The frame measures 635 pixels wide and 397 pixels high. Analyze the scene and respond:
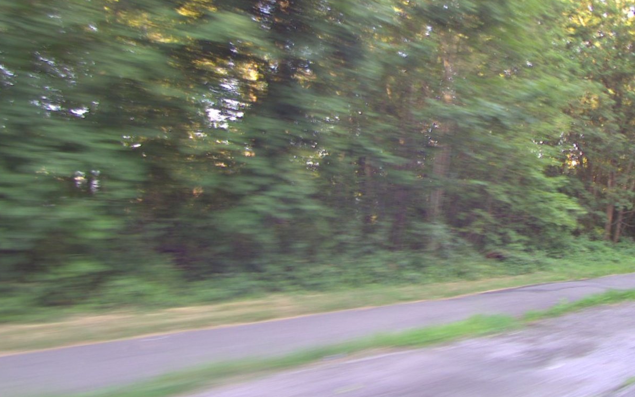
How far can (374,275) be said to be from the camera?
11851 millimetres

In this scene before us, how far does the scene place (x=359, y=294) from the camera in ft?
32.5

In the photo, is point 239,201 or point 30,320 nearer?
point 30,320

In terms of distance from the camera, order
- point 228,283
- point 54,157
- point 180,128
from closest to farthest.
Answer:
1. point 54,157
2. point 180,128
3. point 228,283

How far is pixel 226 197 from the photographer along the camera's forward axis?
33.0ft

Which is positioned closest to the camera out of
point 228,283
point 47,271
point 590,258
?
point 47,271

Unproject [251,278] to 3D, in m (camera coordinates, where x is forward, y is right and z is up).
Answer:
(9.96, -1.23, -1.45)

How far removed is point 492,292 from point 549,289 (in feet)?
4.90

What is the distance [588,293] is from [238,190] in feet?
24.1

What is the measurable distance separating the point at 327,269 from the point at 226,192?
8.71 ft

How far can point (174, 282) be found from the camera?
982 cm

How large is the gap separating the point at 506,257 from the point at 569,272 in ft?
6.53

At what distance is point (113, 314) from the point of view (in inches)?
312

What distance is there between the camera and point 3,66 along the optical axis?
7.34 m

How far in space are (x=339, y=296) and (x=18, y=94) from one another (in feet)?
19.1

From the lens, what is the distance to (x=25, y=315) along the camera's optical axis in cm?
754

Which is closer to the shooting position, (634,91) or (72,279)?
(72,279)

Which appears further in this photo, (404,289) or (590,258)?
(590,258)

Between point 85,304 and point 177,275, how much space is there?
8.23ft

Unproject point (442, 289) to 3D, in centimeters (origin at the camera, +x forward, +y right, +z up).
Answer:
(1123, 275, -190)

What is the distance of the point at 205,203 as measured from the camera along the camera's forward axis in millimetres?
12023

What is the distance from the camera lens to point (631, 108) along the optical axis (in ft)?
80.9

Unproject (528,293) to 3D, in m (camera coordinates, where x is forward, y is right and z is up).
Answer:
(10.79, 4.49, -1.95)
